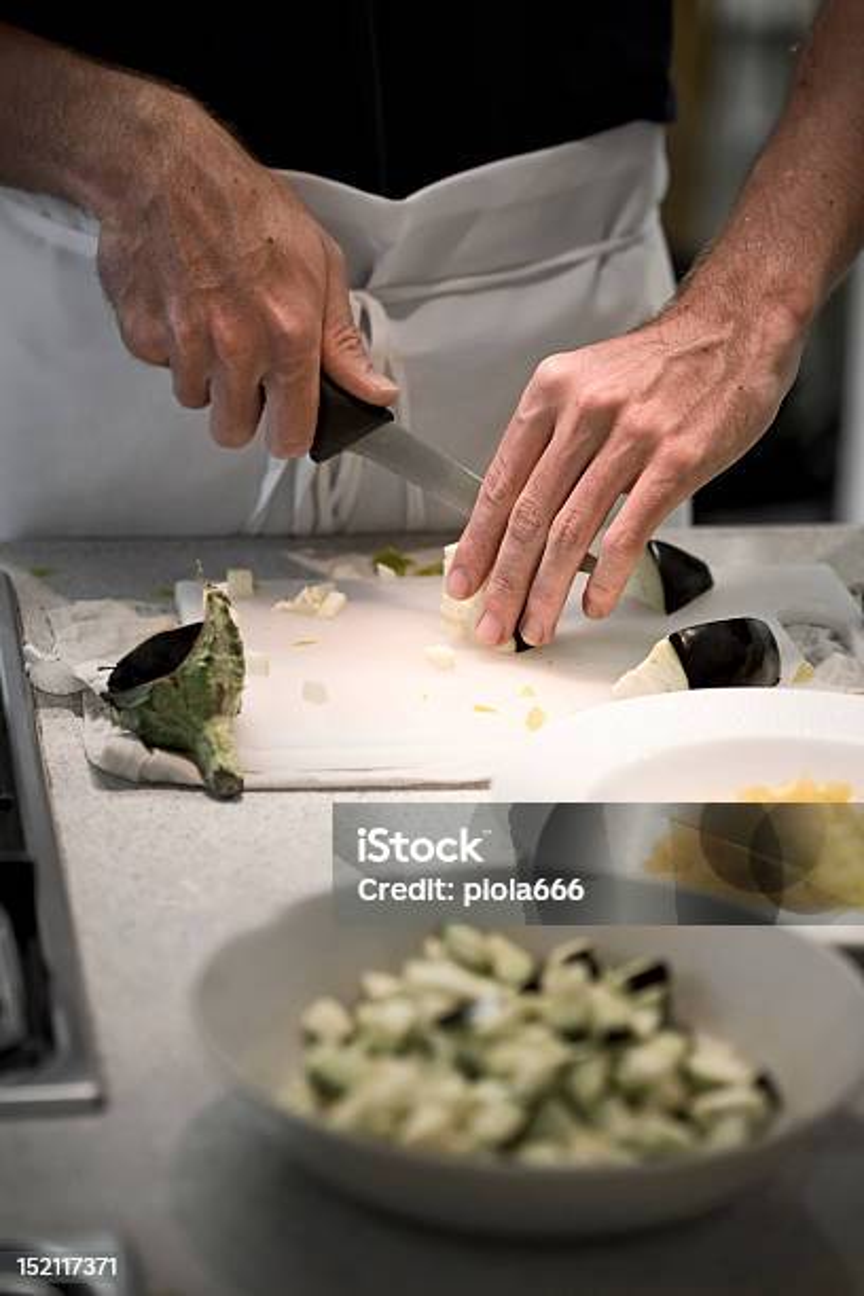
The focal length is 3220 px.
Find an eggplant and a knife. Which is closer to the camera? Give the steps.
Eggplant: at (187, 693), depth ~ 136.8 cm
Knife: at (394, 450), depth ~ 155.5 cm
Comparison: 136.8 < 155.5
Answer: eggplant
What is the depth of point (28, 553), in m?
1.658
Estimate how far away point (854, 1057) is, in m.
1.092
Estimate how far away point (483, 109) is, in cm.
167.2
